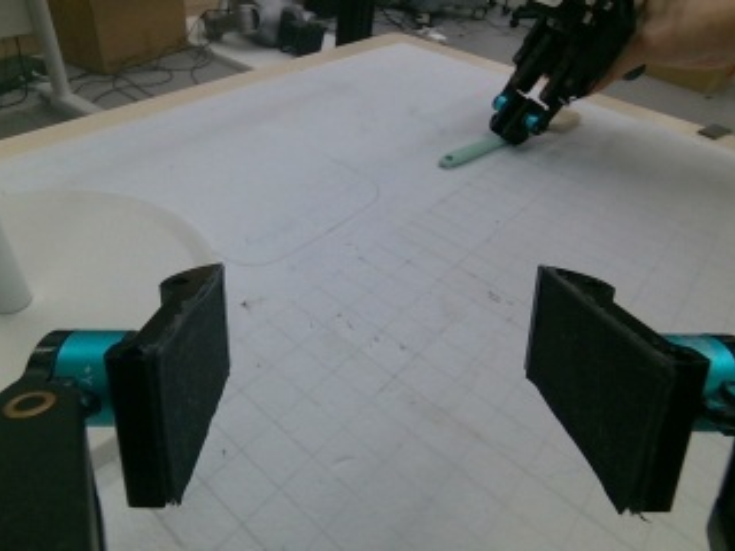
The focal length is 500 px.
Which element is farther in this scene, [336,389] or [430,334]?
[430,334]

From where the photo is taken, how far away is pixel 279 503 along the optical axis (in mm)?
193

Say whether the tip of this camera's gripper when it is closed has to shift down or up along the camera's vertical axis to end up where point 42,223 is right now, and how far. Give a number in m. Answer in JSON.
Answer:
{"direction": "up", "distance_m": 0.038}

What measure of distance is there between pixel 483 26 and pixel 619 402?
12.060 feet

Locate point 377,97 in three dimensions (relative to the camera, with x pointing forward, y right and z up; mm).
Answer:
(522, 10, 186)

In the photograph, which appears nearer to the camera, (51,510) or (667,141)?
(51,510)

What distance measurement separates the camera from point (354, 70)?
58.0 centimetres

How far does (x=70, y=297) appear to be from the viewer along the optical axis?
0.24m

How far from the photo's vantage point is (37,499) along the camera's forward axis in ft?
0.15

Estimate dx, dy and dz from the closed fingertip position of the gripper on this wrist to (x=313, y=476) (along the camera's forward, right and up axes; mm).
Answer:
(90, -24, -76)

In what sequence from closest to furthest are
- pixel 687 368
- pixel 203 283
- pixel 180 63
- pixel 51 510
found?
pixel 51 510, pixel 687 368, pixel 203 283, pixel 180 63

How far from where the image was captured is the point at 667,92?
8.722 ft

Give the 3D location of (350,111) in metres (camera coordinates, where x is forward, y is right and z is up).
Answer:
(0.488, -0.018, 0.161)

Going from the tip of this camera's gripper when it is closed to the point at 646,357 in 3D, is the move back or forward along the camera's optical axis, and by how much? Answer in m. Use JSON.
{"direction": "back", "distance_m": 0.041}

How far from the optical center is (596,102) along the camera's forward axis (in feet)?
2.04

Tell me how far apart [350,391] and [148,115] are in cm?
33.7

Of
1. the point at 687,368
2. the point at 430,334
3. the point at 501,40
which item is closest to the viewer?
the point at 687,368

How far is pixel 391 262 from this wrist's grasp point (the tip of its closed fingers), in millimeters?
203

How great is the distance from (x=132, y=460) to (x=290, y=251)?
247 mm

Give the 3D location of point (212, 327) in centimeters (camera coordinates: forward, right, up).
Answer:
(9.1, -2.9, -1.0)

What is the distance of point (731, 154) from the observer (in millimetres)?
514

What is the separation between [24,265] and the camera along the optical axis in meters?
0.26

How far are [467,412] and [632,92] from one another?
2.87 metres

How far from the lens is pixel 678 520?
0.21 meters

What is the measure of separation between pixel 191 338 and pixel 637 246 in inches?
14.13

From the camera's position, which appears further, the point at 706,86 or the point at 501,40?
the point at 501,40

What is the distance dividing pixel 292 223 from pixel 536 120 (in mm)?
244
